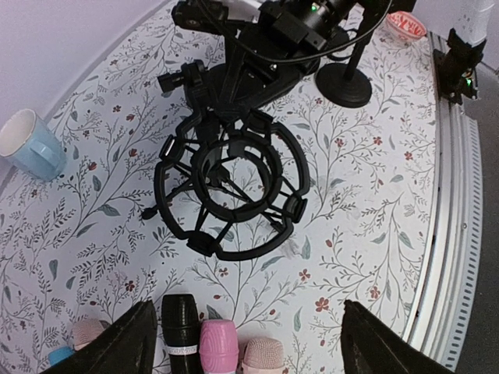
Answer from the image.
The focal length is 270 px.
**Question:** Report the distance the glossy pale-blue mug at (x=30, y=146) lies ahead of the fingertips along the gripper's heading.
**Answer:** ~8.3 inches.

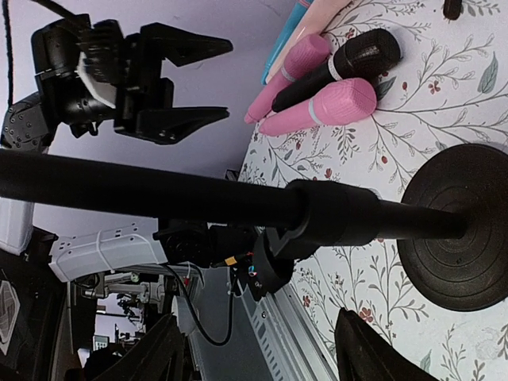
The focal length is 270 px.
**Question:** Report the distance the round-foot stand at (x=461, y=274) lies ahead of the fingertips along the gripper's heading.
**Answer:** ~1.2 inches.

